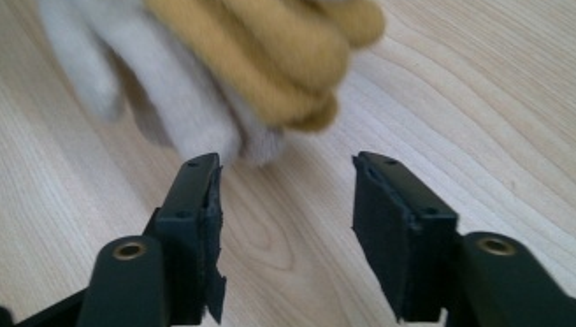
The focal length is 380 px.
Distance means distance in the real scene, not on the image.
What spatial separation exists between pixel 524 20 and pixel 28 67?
285 mm

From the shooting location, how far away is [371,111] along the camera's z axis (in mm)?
200

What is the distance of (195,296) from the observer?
0.072 metres

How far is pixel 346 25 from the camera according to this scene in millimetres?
117

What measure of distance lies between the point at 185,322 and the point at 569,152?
0.197 m

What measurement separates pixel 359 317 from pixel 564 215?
104 millimetres

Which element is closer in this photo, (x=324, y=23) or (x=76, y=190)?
(x=324, y=23)

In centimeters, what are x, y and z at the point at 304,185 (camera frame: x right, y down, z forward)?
(0.8, 1.0, 18.5)

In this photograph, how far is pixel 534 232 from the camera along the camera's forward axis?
17.8 centimetres

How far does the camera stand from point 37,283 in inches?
6.58

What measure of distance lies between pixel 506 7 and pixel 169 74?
19.8 centimetres

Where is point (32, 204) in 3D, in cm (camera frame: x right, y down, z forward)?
(-12.8, 2.1, 18.1)

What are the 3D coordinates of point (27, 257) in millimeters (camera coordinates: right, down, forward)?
(-124, 45, 172)

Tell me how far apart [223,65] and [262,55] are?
0.044 ft

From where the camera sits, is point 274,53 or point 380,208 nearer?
point 380,208

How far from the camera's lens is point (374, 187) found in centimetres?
8.9

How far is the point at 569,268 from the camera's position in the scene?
0.172 m

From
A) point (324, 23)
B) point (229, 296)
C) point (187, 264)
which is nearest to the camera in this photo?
point (187, 264)

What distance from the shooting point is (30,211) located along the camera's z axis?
7.08 inches

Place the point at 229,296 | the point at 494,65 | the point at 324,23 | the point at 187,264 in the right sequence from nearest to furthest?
the point at 187,264 < the point at 324,23 < the point at 229,296 < the point at 494,65

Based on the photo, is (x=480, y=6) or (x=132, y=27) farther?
(x=480, y=6)

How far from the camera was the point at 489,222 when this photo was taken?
180 millimetres

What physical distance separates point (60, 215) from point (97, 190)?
0.82 inches
